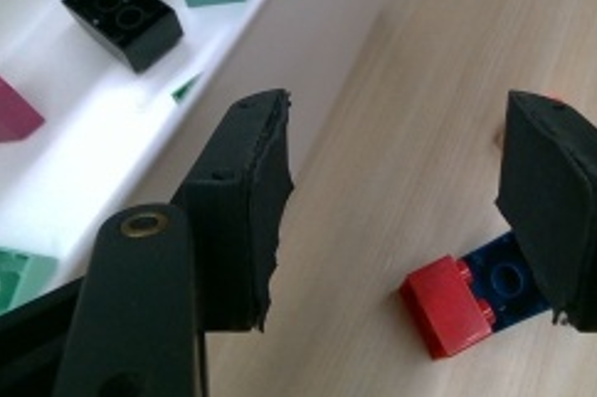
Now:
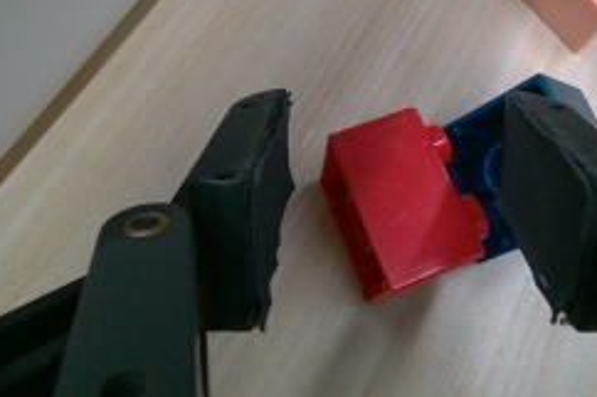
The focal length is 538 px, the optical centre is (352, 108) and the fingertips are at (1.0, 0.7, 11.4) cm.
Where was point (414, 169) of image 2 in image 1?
[452, 290]
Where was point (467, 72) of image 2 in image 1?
[478, 211]
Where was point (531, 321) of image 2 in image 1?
[528, 364]
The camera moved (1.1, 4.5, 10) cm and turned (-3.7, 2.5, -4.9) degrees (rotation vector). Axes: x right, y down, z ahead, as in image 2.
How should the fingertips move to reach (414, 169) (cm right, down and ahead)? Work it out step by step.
In image 1: (452, 290)
Lens distortion: small
Without the rotation = (452, 290) rotated by (3.7, -2.5, 4.9) degrees = (412, 258)
Parallax in y = 258 − 169 = 89 px
Pixels from centre = 258 − 108 = 150 px
Depth = (focal length × move down − pixels from centre × move ahead) ÷ parallax = (538 × 4.5 − 150 × 10) ÷ 89 = (2421 − 1500) ÷ 89 = 921 ÷ 89 = 10.3 cm
Right of the camera = (x − centre x) × depth ÷ focal length = (414 − 352) × 10.3 ÷ 538 = 1.2 cm
Down from the camera = (y − centre y) × depth ÷ focal length = (169 − 108) × 10.3 ÷ 538 = 1.2 cm
Offset = (right, down, depth) − fingertips = (1.2, 1.2, 10.3) − (1.0, 0.7, 11.4) = (0.2, 0.5, -1.1) cm
Between the fingers? yes
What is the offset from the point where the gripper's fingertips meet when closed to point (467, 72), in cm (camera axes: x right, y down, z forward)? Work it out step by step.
In image 1: (478, 211)
Lens distortion: small
Without the rotation = (478, 211) rotated by (3.7, -2.5, 4.9) degrees = (445, 184)
Parallax in y = 184 − 72 = 112 px
Pixels from centre = 184 − 108 = 76 px
Depth = (focal length × move down − pixels from centre × move ahead) ÷ parallax = (538 × 4.5 − 76 × 10) ÷ 112 = (2421 − 760) ÷ 112 = 1661 ÷ 112 = 14.8 cm
Right of the camera = (x − centre x) × depth ÷ focal length = (467 − 352) × 14.8 ÷ 538 = 3.2 cm
Down from the camera = (y − centre y) × depth ÷ focal length = (72 − 108) × 14.8 ÷ 538 = -1.0 cm
Offset = (right, down, depth) − fingertips = (3.2, -1.0, 14.8) − (1.0, 0.7, 11.4) = (2.2, -1.7, 3.4) cm
Between the fingers? no
